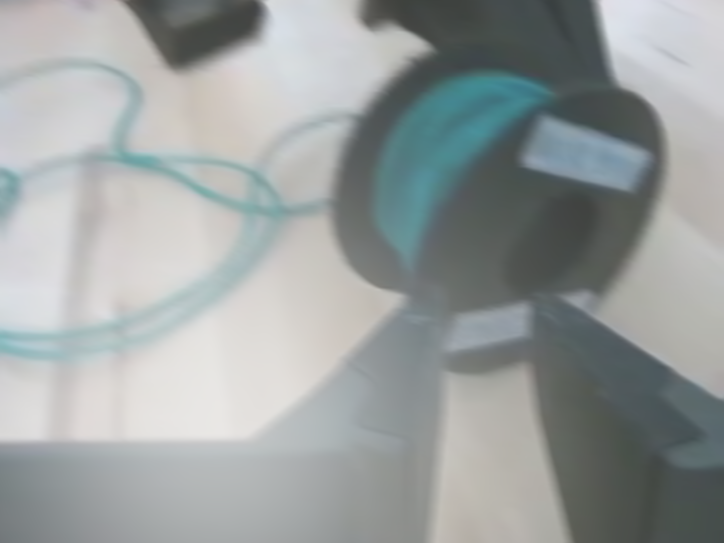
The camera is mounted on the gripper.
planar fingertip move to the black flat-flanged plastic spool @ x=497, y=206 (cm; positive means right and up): [0.2, 1.5]
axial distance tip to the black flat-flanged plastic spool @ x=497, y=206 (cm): 1.4
